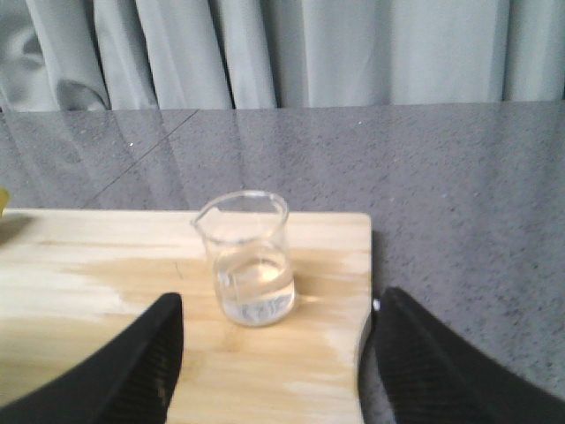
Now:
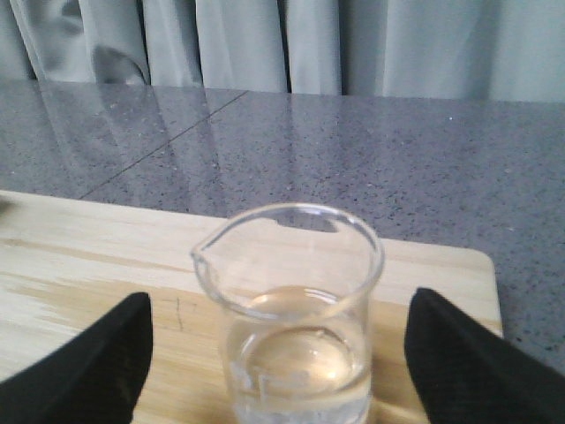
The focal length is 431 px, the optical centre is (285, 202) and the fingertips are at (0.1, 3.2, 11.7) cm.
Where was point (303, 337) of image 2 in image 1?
[256, 266]
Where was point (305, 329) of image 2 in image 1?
[257, 262]
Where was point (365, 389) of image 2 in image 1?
[291, 288]
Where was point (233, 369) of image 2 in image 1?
[219, 277]
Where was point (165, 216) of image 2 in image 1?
[154, 214]
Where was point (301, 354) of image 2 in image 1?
[255, 273]
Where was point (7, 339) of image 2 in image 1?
[68, 298]
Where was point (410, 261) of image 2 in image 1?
[322, 224]
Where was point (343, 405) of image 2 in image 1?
[279, 296]
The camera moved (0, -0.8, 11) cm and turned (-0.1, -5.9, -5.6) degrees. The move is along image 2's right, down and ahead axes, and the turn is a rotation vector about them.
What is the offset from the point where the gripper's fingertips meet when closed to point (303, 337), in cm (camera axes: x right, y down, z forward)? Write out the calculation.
Same point in image 1: (256, 266)
Lens distortion: small
Without the rotation = (256, 266) rotated by (0.1, 5.9, 5.6) degrees = (294, 264)
Disparity in y = 264 − 337 = -73 px
Pixels from centre = 264 − 202 = 62 px
Depth = (focal length × move down − pixels from centre × move ahead) ÷ disparity = (431 × (-0.8) − 62 × 11) ÷ (-73) = (-344.8 − 682) ÷ (-73) = -1026.8 ÷ (-73) = 14.1 cm
Right of the camera = (x − centre x) × depth ÷ focal length = (303 − 285) × 14.1 ÷ 431 = 0.6 cm
Down from the camera = (y − centre y) × depth ÷ focal length = (337 − 202) × 14.1 ÷ 431 = 4.4 cm
From the fingertips = (right, down, depth) − fingertips = (0.6, 4.4, 14.1) − (0.1, 3.2, 11.7) = (0.5, 1.2, 2.4) cm
Would closing now pinch that exact spot? no
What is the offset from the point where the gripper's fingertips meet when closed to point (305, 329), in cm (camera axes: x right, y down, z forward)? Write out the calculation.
Same point in image 1: (257, 262)
Lens distortion: small
Without the rotation = (257, 262) rotated by (0.1, 5.9, 5.6) degrees = (296, 260)
Disparity in y = 260 − 329 = -69 px
Pixels from centre = 260 − 202 = 58 px
Depth = (focal length × move down − pixels from centre × move ahead) ÷ disparity = (431 × (-0.8) − 58 × 11) ÷ (-69) = (-344.8 − 638) ÷ (-69) = -982.8 ÷ (-69) = 14.2 cm
Right of the camera = (x − centre x) × depth ÷ focal length = (305 − 285) × 14.2 ÷ 431 = 0.7 cm
Down from the camera = (y − centre y) × depth ÷ focal length = (329 − 202) × 14.2 ÷ 431 = 4.2 cm
From the fingertips = (right, down, depth) − fingertips = (0.7, 4.2, 14.2) − (0.1, 3.2, 11.7) = (0.6, 1.0, 2.5) cm
Would closing now pinch that exact spot? no
